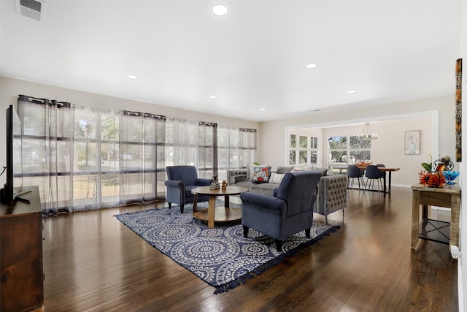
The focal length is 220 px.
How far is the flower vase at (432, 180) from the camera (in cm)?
261.3
